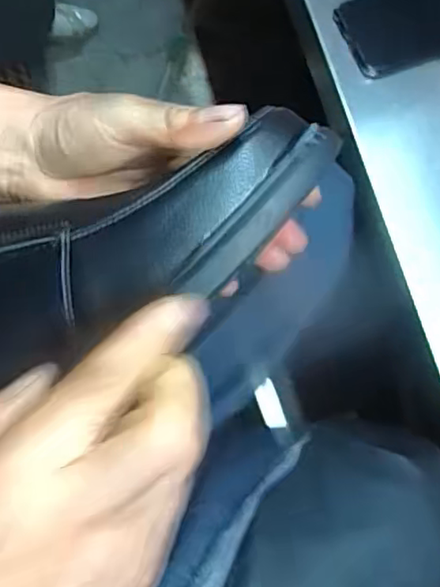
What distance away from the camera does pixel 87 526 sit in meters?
0.220

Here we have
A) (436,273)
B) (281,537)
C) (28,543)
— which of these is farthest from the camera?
(436,273)

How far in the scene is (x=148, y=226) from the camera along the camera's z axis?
25.7cm

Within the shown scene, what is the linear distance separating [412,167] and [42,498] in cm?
39.5

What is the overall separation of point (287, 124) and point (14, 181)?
0.459 feet

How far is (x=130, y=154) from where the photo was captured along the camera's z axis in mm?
282

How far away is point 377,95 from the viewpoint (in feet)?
1.680

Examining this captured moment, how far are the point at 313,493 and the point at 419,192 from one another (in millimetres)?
243

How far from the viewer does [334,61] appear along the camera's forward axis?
1.690 feet

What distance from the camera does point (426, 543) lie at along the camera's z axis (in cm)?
41.8

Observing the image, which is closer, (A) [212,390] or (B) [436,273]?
(A) [212,390]

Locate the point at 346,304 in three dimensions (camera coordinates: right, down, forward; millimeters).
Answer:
(113, 7, 556)

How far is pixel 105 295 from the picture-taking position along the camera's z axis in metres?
0.265

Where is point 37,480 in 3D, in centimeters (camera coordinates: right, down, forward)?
(-6.0, 6.0, 21.9)

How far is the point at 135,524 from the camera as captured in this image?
9.04 inches

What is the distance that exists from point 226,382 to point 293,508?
0.287ft

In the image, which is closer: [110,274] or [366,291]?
[110,274]

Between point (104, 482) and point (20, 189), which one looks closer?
point (104, 482)

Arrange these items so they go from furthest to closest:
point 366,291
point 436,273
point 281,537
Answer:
point 366,291 → point 436,273 → point 281,537

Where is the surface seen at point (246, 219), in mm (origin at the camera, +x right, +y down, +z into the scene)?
(11, -32, 253)

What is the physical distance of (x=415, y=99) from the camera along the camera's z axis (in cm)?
51.3

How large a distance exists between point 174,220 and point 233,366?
20.0 centimetres
